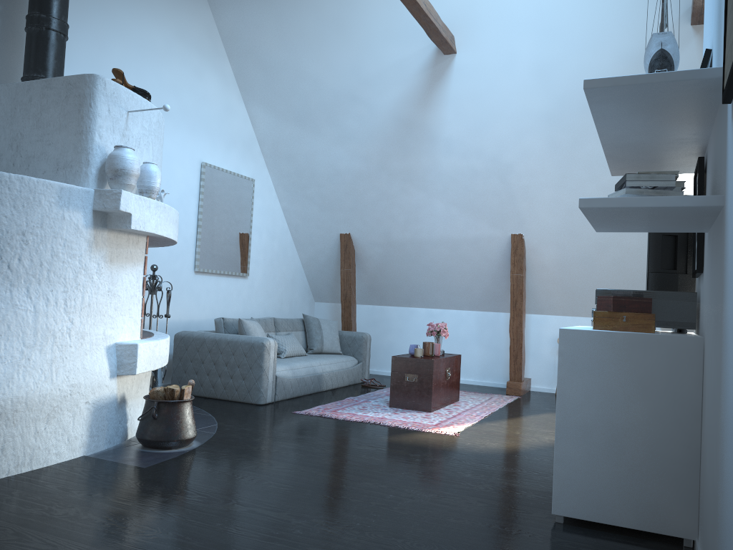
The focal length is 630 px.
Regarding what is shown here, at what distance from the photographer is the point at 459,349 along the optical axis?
8323 millimetres

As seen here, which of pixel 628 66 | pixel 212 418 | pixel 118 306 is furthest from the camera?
pixel 628 66

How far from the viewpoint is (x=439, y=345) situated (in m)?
6.39

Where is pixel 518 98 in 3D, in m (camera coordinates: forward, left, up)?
(6.33, -1.52, 1.76)

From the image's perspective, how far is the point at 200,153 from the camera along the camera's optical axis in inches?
270

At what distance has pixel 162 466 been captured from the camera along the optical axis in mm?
3613

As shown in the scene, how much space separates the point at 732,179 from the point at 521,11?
4471mm

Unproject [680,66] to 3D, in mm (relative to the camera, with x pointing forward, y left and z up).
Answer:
(5636, -2787, 1853)

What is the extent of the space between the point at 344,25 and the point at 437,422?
13.3 ft

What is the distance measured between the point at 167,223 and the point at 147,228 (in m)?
0.33

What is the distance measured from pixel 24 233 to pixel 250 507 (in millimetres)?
1953

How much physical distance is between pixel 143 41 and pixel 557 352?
18.9 ft

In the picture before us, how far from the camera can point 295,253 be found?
8738 mm

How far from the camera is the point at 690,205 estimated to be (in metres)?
2.18

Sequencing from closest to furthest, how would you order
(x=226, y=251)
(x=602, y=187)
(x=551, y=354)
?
1. (x=602, y=187)
2. (x=226, y=251)
3. (x=551, y=354)

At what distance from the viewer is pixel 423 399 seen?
19.5 ft

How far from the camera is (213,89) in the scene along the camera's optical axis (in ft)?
23.1

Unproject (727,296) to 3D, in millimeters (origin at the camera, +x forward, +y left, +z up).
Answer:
(1935, -1101, -67)

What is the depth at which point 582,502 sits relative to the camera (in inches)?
117

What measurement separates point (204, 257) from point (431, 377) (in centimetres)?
283

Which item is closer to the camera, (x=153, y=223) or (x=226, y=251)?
(x=153, y=223)

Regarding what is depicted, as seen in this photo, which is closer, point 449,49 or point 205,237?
point 449,49

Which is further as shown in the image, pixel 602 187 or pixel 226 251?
pixel 226 251
